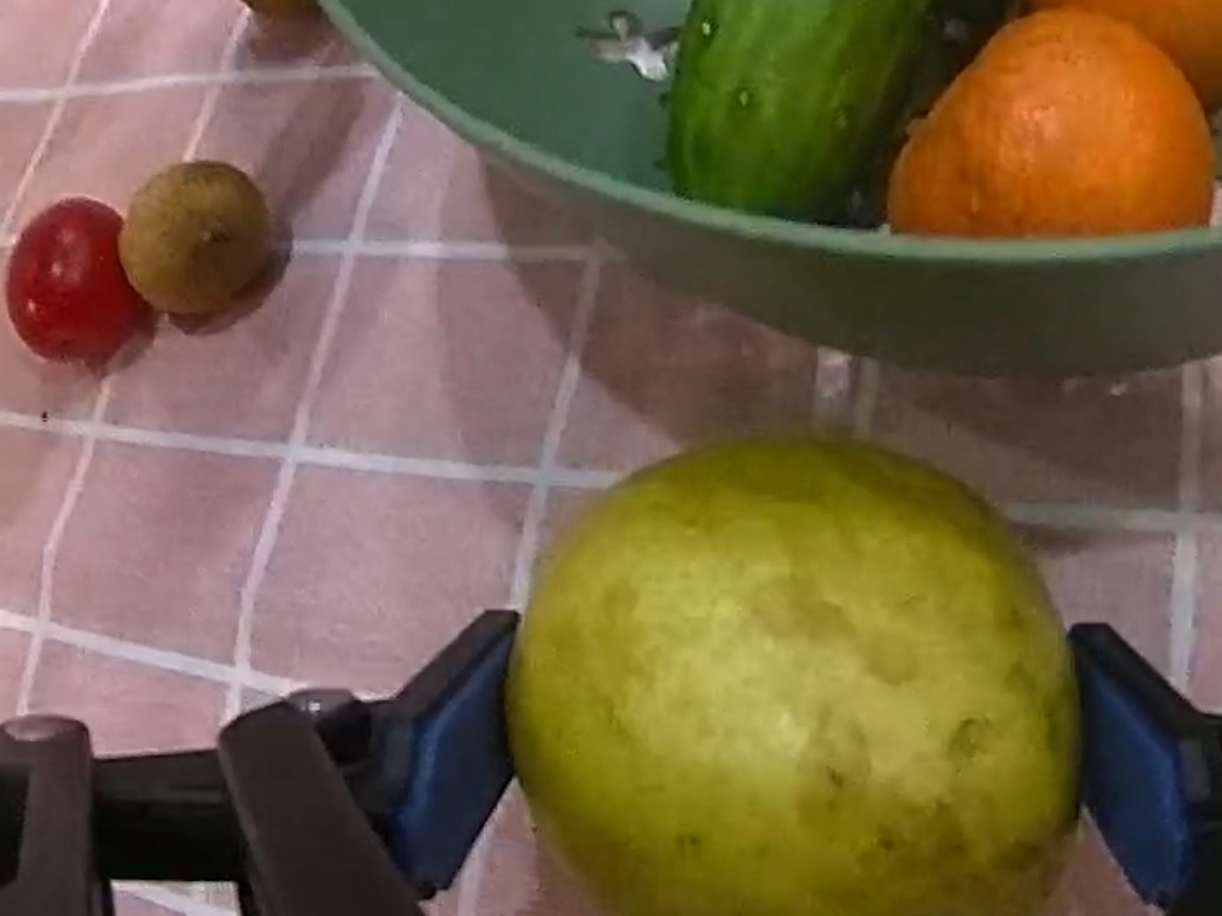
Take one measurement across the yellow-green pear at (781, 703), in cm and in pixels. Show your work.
Real size ~ 5.2 cm
Edges: (510, 719), (1075, 686)
Size in the image = sqrt((1075 - 510)**2 + (719 - 686)**2) = 566 px
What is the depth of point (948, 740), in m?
0.103
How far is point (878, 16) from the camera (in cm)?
17.7
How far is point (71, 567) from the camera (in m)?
0.202
